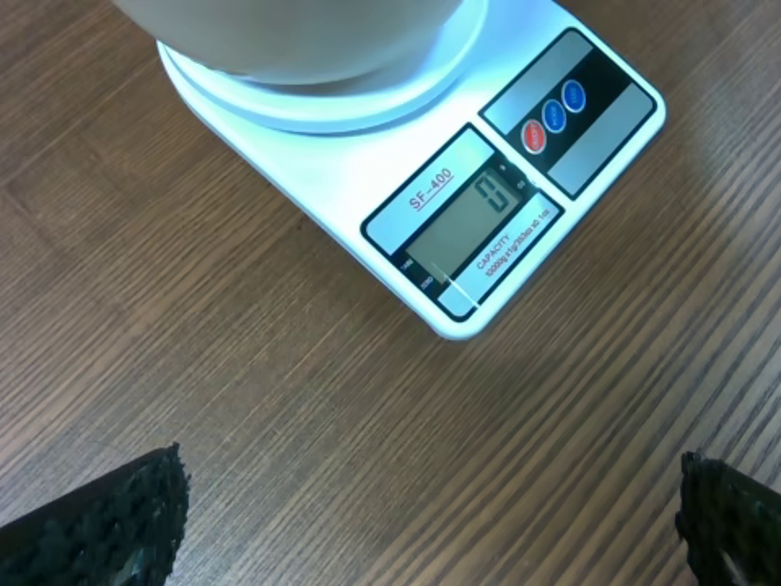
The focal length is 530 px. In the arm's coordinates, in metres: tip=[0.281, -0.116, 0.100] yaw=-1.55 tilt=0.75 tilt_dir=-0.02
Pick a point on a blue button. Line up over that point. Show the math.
Blue button: at (575, 96)
Spot straight below the gripper: (430, 466)
Gap right in the image ~ 0.062 m
Gap up in the image ~ 0.156 m
Image right, in the arm's axes = (cos(yaw), sin(yaw)) = (cos(-1.55), sin(-1.55)) = (0.021, -1.000)
Image up, in the arm's axes = (-sin(yaw), cos(yaw)) = (1.000, 0.021)
Move = gap right * image right + gap up * image up = 0.062 * (0.021, -1.000) + 0.156 * (1.000, 0.021) = (0.157, -0.059) m
Goal = tip + move = (0.281, -0.116) + (0.157, -0.059) = (0.438, -0.175) m
Length of the move = sqrt(0.157**2 + (-0.059)**2) = 0.168 m
Lined up before the move (within 0.02 m)? 0.168 >= 0.02, so no
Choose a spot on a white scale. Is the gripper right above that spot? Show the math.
White scale: at (448, 157)
Spot straight below the gripper: (430, 466)
Gap right in the image ~ 0.006 m
Gap up in the image ~ 0.122 m
Image right, in the arm's axes = (cos(yaw), sin(yaw)) = (cos(-1.55), sin(-1.55)) = (0.021, -1.000)
Image up, in the arm's axes = (-sin(yaw), cos(yaw)) = (1.000, 0.021)
Move = gap right * image right + gap up * image up = 0.006 * (0.021, -1.000) + 0.122 * (1.000, 0.021) = (0.122, -0.003) m
Goal = tip + move = (0.281, -0.116) + (0.122, -0.003) = (0.403, -0.119) m
Length of the move = sqrt(0.122**2 + (-0.003)**2) = 0.122 m
Lined up (within 0.02 m)? 0.122 >= 0.02, so no
